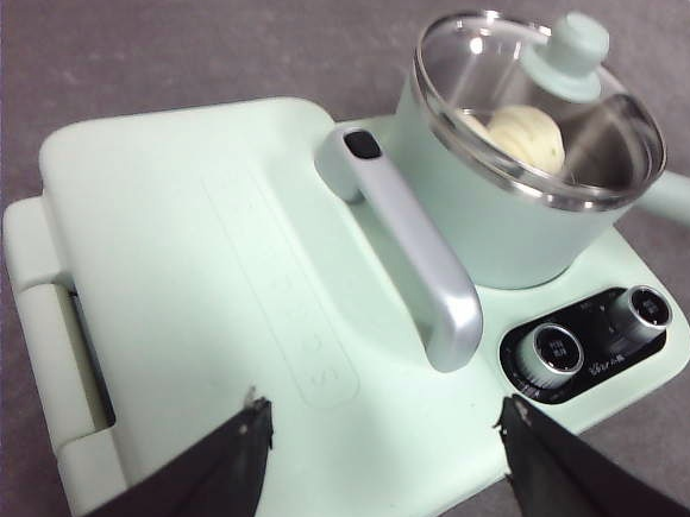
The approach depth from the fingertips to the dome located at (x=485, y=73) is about 28.8 centimeters.
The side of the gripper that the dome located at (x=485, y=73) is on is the right.
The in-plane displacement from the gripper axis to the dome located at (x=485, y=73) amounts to 6.4 centimeters right and 7.7 centimeters up.
